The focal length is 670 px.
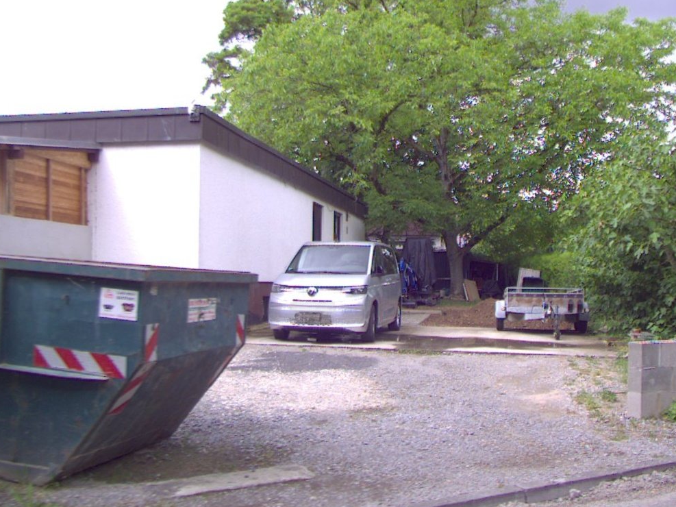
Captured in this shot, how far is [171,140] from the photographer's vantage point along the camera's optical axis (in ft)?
39.7

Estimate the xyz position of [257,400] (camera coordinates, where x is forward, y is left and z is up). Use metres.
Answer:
(7.51, 0.90, -1.58)

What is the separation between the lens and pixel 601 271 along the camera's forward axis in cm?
1380

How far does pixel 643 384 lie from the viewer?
6.90 metres

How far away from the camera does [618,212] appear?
9.99 meters

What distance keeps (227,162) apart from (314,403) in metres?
7.12

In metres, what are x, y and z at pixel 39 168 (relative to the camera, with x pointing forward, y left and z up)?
(11.39, 4.93, 1.34)

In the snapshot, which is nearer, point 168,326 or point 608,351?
point 168,326

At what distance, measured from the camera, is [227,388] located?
26.5 feet

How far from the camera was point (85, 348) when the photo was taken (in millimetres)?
4449

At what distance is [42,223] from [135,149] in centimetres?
204

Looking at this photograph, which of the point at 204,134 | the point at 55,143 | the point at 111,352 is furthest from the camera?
the point at 204,134

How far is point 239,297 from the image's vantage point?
5909mm

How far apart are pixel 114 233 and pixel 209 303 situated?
24.8 feet

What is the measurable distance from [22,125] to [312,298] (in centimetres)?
628

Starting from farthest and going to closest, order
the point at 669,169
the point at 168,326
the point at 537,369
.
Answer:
1. the point at 669,169
2. the point at 537,369
3. the point at 168,326

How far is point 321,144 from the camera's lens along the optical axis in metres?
26.3

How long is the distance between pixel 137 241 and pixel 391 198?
46.0ft

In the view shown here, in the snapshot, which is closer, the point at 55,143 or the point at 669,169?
the point at 669,169

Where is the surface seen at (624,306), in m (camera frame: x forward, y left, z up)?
(13.64, -5.89, -1.05)

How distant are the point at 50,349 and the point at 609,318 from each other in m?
13.2

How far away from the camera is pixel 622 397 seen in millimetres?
7001

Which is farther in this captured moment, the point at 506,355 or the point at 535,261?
the point at 535,261
